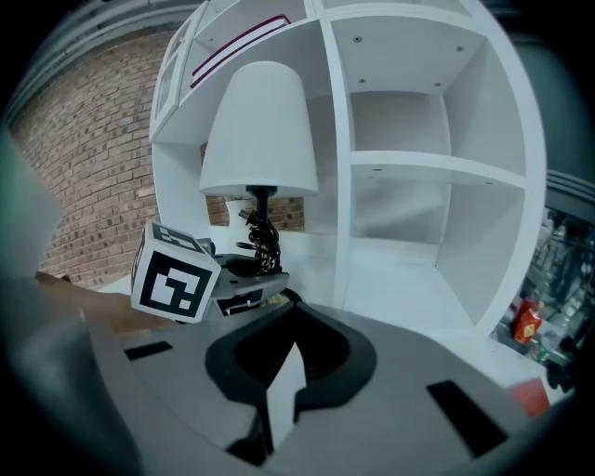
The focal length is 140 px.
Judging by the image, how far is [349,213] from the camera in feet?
0.527

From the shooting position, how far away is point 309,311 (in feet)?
0.279

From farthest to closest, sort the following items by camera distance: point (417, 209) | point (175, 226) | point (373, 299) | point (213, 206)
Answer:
1. point (213, 206)
2. point (175, 226)
3. point (417, 209)
4. point (373, 299)

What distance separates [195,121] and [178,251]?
0.539 m

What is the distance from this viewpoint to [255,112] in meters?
0.109

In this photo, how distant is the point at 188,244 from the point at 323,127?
89.7 centimetres

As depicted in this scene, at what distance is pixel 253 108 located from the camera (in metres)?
0.109

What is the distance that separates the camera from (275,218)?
0.951m

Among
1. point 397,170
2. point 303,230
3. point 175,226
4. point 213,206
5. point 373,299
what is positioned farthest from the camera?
point 303,230

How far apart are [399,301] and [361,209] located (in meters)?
0.406

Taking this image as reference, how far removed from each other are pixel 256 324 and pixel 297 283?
10.70 inches

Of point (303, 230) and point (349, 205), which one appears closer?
point (349, 205)

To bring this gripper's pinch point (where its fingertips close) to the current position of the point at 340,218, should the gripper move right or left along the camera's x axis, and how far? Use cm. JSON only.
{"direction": "right", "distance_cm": 5.8}

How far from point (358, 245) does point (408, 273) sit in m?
0.157

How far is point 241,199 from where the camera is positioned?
36.6 centimetres

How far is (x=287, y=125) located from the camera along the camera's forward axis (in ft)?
0.405

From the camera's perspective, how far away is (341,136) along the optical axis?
135 millimetres

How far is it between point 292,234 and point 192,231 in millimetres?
505

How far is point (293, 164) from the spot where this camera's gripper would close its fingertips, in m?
0.127

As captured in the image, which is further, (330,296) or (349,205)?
(330,296)

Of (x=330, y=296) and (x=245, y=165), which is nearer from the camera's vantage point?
(x=245, y=165)

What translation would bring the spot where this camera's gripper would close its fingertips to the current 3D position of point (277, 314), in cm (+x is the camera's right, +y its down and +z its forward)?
(-0.7, -0.1, -2.2)

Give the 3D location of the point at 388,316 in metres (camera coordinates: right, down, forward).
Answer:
(0.158, 0.143, 0.203)

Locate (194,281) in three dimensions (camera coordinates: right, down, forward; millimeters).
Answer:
(-83, 37, 94)

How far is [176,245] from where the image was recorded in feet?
0.296

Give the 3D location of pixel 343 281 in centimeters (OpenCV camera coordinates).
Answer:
(6.4, 6.6, 19.0)

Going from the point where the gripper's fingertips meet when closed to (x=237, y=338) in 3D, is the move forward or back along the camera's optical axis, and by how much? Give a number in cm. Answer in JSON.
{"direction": "back", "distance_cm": 5.2}
